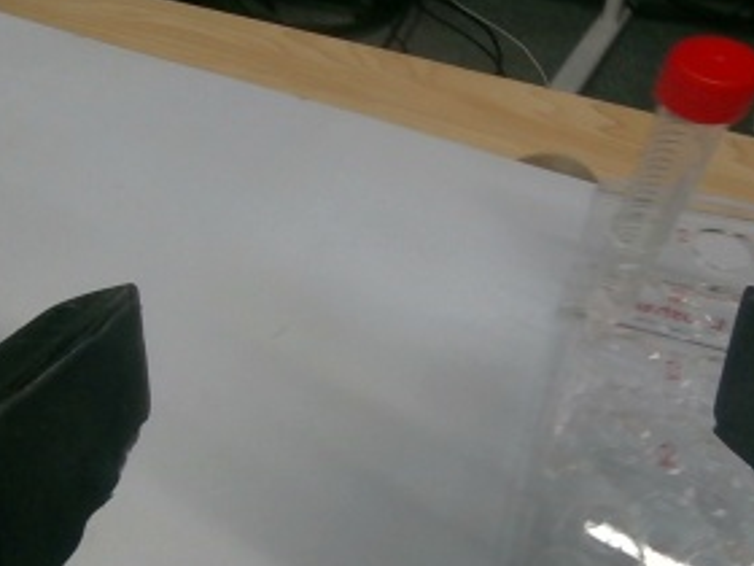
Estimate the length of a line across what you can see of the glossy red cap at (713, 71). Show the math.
Physical size ≈ 2.1 cm
Edge pixels: (696, 120), (726, 39)
Size in the image = √((726 − 696)² + (120 − 39)²) = 86 px
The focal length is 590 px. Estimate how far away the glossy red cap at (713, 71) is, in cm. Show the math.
Distance from the camera = focal length × physical size / size in the image = 590 × 2.1 / 86 = 14.4 cm
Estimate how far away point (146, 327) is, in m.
0.257
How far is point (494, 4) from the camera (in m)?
1.649
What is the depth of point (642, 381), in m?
0.214
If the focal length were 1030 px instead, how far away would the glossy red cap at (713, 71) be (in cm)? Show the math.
Distance from the camera = focal length × physical size / size in the image = 1030 × 2.1 / 86 = 25.2 cm
